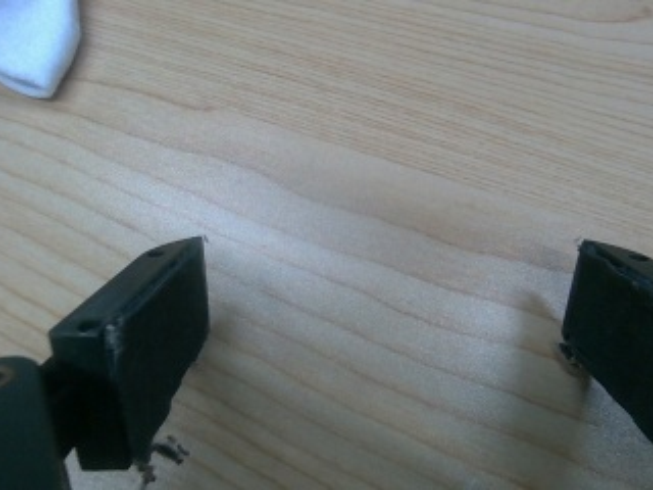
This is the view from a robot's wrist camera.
Along the camera's viewing axis, the point at (x=360, y=115) is 13.1 centimetres out.
Straight-line distance, the point at (x=639, y=217) to the point at (x=490, y=262): 4.3 centimetres.
Of the point at (x=419, y=86) and the point at (x=639, y=217), the one in front from the camera's view is the point at (x=639, y=217).
The image puts the point at (x=443, y=362) at a depth of 9.7 centimetres.
